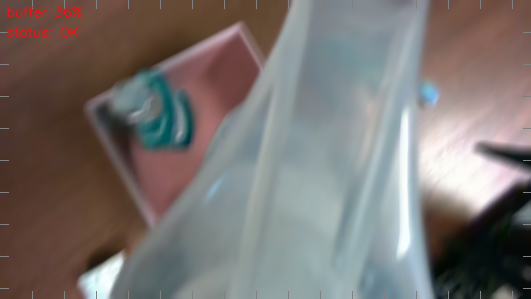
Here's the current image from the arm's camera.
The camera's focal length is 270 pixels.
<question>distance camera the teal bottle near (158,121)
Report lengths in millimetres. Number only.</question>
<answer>242</answer>
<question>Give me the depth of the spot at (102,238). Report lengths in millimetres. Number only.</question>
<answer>376</answer>
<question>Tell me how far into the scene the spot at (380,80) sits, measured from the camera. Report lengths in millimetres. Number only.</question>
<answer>405</answer>
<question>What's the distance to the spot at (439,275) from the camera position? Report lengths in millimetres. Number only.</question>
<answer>400</answer>
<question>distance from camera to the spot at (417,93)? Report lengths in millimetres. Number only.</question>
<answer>408</answer>
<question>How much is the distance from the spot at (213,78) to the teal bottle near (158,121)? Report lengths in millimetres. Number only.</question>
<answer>160</answer>
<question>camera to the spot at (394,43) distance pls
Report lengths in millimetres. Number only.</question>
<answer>409</answer>
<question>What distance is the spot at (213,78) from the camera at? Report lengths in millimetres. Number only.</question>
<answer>381</answer>
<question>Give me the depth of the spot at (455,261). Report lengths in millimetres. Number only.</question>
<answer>400</answer>
